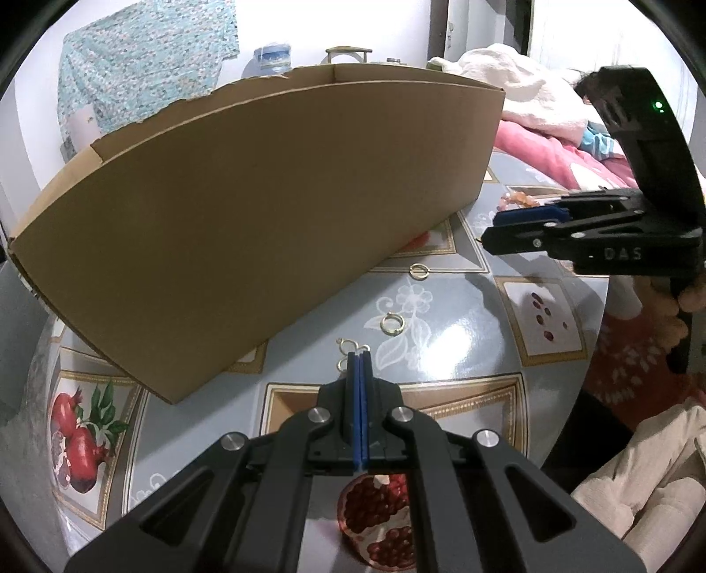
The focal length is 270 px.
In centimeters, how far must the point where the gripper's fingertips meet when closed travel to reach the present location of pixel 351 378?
3.2

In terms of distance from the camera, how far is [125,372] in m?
0.075

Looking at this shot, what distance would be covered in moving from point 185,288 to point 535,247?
174 millimetres

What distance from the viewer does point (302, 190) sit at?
88 mm

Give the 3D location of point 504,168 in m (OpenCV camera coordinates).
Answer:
(0.176, -0.150, 0.256)

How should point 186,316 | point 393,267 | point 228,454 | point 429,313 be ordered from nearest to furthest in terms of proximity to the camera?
point 228,454
point 186,316
point 429,313
point 393,267

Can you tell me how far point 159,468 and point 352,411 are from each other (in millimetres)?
102

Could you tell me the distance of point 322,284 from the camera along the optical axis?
0.135 meters

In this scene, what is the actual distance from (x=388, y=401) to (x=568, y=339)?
0.427 feet

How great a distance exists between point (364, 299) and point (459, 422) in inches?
3.19

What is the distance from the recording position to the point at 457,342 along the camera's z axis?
0.430ft

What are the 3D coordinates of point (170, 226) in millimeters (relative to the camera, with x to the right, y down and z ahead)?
(-51, -20, 62)

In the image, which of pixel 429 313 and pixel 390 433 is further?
pixel 429 313

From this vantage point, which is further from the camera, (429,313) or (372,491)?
(429,313)

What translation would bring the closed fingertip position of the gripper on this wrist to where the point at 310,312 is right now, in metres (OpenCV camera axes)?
(-0.023, -0.027, 0.013)

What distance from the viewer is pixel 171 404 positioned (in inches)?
4.14

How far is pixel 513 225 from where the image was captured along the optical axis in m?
0.144

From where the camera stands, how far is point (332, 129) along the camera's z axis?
7.8 cm

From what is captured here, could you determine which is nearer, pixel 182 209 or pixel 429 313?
pixel 182 209

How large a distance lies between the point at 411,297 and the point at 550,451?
11.7 cm

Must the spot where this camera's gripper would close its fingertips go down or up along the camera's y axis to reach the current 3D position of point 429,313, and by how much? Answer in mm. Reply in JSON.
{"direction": "up", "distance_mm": 26}

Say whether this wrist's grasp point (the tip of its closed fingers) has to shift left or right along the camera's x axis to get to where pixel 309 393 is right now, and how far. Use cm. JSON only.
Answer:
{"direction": "left", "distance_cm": 1.9}

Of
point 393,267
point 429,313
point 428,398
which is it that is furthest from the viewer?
point 393,267

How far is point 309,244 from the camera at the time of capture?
4.29 inches

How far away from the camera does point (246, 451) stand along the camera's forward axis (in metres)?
0.063

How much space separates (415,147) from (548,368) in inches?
5.38

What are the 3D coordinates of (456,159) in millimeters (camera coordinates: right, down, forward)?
(65, -87, 148)
